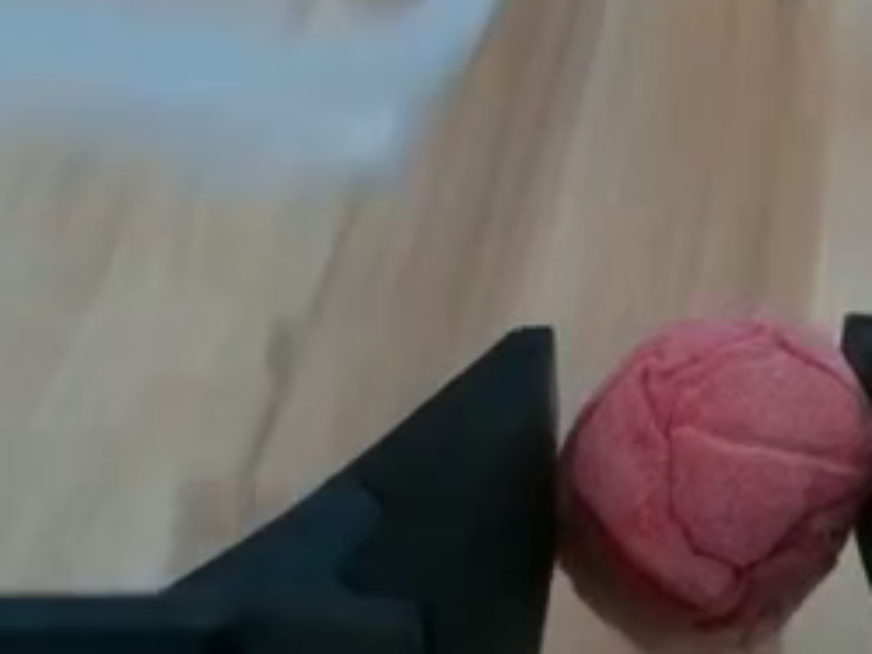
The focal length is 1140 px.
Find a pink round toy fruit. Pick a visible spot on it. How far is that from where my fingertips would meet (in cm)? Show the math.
Where the fingertips would meet: pixel (694, 374), depth: about 11.0 cm
Pink round toy fruit: pixel (719, 477), depth: about 8.4 cm
Ahead = object depth - fingertip depth = 8.4 - 11.0 = -2.6 cm
Right of the fingertips: about 0.0 cm
Down from the fingertips: about 0.3 cm
Straight-line distance = sqrt(ahead^2 + right^2 + down^2) = sqrt((-2.6)^2 + 0.0^2 + 0.3^2) = 2.6 cm
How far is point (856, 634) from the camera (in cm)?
15.3
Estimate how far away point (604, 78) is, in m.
0.21
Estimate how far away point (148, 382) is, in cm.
16.5
